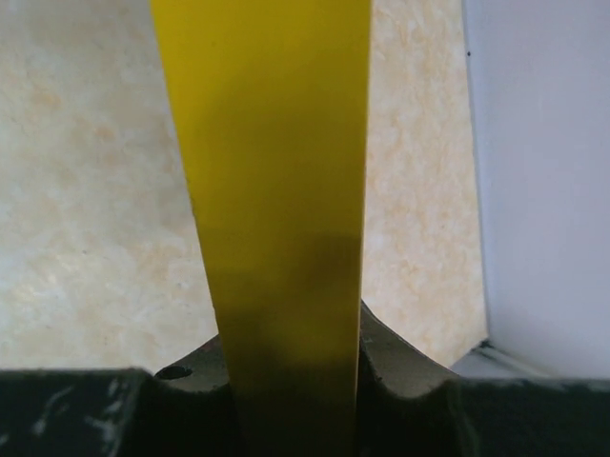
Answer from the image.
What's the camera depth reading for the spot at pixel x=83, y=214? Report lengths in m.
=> 0.365
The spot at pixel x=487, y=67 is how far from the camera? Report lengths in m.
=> 0.587
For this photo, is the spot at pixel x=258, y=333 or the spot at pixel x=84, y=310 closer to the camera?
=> spot at pixel x=258, y=333
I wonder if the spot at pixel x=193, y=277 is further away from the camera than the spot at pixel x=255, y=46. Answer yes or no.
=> Yes
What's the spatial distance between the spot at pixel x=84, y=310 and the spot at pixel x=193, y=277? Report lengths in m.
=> 0.102
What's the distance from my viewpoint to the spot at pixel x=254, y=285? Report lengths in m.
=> 0.064
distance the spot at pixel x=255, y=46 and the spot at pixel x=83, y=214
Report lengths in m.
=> 0.368
